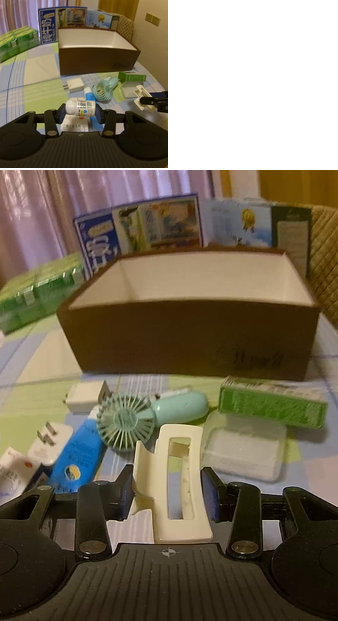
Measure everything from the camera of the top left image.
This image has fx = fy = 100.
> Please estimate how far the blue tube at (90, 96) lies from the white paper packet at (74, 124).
Around 10.3 centimetres, point to point.
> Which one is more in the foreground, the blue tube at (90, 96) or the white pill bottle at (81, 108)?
The nearer one is the white pill bottle.
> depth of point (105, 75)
Approximately 39.2 centimetres.
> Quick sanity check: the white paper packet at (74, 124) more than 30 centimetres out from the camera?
no
